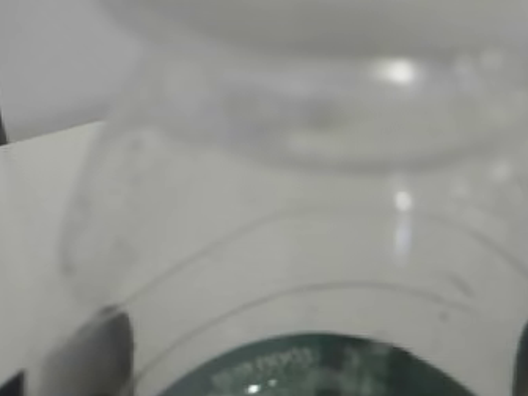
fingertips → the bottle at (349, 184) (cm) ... 17.8
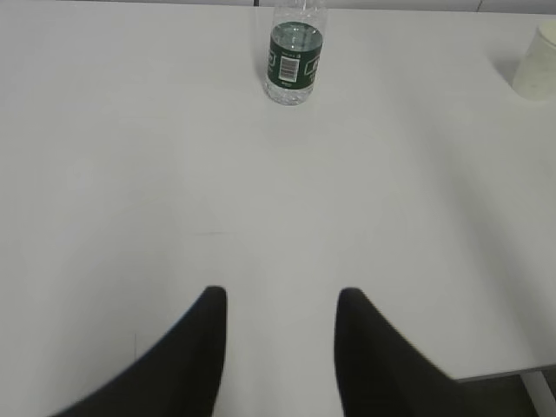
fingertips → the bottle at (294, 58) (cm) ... 41.1
